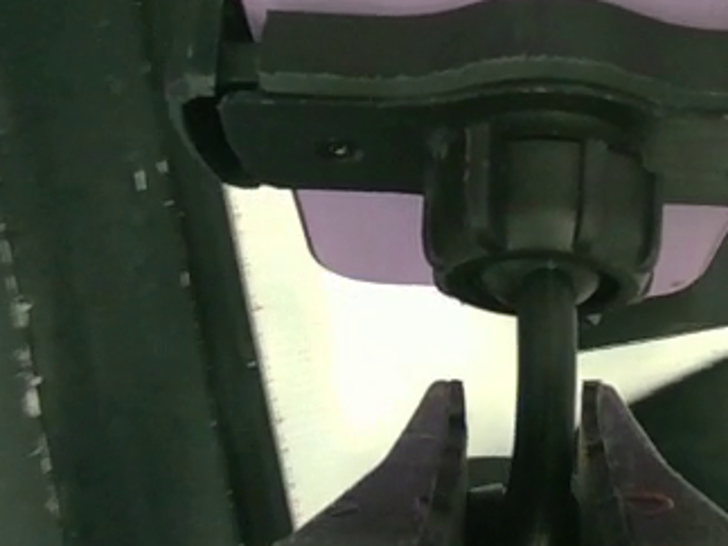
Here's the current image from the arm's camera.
Q: Give me the depth of the surface at <424, 129>.
A: about 11.7 cm
Q: how much behind the surface at <555, 391> is the surface at <280, 344>
A: about 28.4 cm
Q: What's the depth of the surface at <641, 75> in this frame?
A: about 10.4 cm
Q: Not the pixel distance, the real one: how far is the surface at <641, 75> from the surface at <201, 28>?
A: about 5.0 cm
Q: What's the distance to the surface at <201, 28> from the camera position?
A: about 11.6 cm
Q: Estimate the camera's range to the surface at <704, 197>.
A: about 12.4 cm
Q: What is the depth value of the surface at <542, 447>?
A: about 11.7 cm
Q: How far off is the surface at <704, 197> from the surface at <280, 344>?
A: about 28.9 cm
